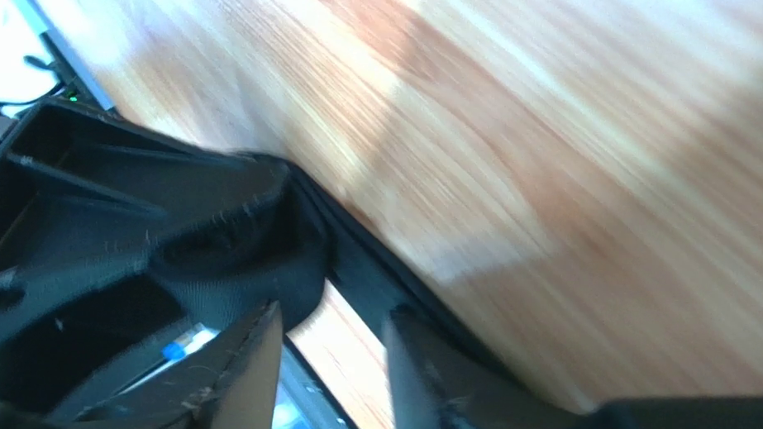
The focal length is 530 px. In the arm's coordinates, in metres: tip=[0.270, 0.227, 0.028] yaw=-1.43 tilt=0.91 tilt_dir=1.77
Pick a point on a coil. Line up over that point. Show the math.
Coil: pixel (241, 258)
Where the gripper would land: (376, 280)
Offset right in the image ~ -0.027 m
Offset up in the image ~ 0.006 m
Image right, in the arm's axes = (cos(yaw), sin(yaw)) = (cos(-1.43), sin(-1.43)) = (0.140, -0.990)
Image up, in the arm's axes = (-sin(yaw), cos(yaw)) = (0.990, 0.140)
Move = offset right * image right + offset up * image up = -0.027 * (0.140, -0.990) + 0.006 * (0.990, 0.140) = (0.002, 0.028) m
New position = tip + move = (0.270, 0.227) + (0.002, 0.028) = (0.272, 0.255) m
Distance to move = sqrt(0.002**2 + 0.028**2) = 0.028 m
Already lined up (within 0.02 m)? 0.028 >= 0.02, so no
